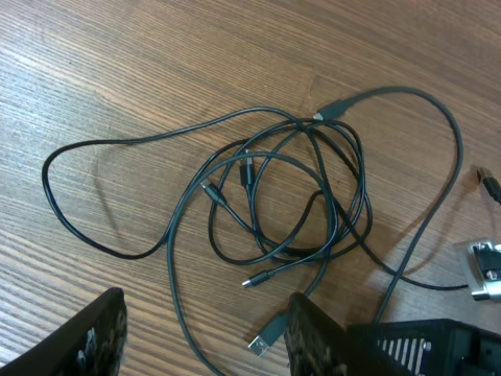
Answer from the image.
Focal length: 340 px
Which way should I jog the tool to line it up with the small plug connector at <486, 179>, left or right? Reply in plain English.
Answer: Relative to the gripper, the small plug connector at <486, 179> is on the right.
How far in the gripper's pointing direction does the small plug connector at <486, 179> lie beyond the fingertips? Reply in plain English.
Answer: In the gripper's forward direction, the gap from the tips to the small plug connector at <486, 179> measures 21.8 cm.
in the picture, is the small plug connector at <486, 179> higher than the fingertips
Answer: Yes.
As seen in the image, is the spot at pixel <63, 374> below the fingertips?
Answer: Yes.
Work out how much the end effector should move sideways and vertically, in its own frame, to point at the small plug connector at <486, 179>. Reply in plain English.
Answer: The in-plane displacement from the gripper axis to the small plug connector at <486, 179> amounts to 26.1 cm to the right and 5.9 cm down.
